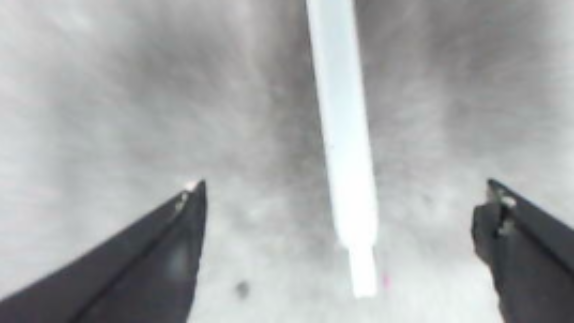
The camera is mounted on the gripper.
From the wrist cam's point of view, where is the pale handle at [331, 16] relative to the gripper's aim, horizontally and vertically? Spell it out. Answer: zero centimetres left and two centimetres up
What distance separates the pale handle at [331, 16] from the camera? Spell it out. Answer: twenty centimetres
